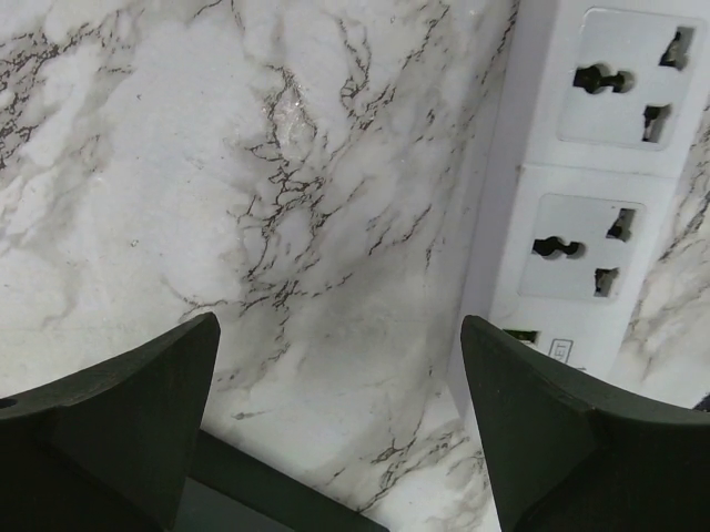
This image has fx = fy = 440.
The picture puts the spot at (605,287) at a depth of 5.6 in.
The distance between the lens and the spot at (551,279) is 5.5 in.
The spot at (425,157) appears at a camera distance of 6.1 in.
Looking through the camera, the spot at (443,185) is about 6.3 in away.
The depth at the spot at (111,145) is 6.1 in.
A string stretched from the spot at (111,145) to the spot at (365,347) would measure 4.8 in.
